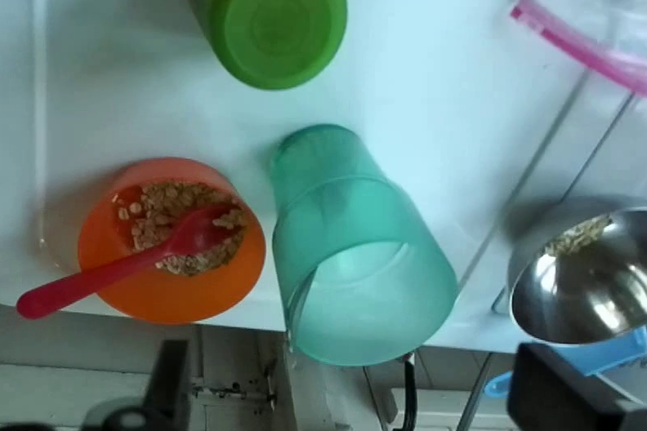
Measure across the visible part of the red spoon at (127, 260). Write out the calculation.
True span ≈ 13.5 cm
Opposite edges: (16, 308), (213, 224)
Span in the image = sqrt((213 - 16)^2 + (308 - 224)^2) = 214 px
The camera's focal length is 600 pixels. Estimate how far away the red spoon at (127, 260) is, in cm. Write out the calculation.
Depth = focal length * true span / span in the image = 600 * 13.5 / 214 = 37.9 cm
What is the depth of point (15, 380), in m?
0.672
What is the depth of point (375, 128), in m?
0.384
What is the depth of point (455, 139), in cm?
39.2
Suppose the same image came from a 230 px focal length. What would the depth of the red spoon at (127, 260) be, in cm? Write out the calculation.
Depth = focal length * true span / span in the image = 230 * 13.5 / 214 = 14.5 cm
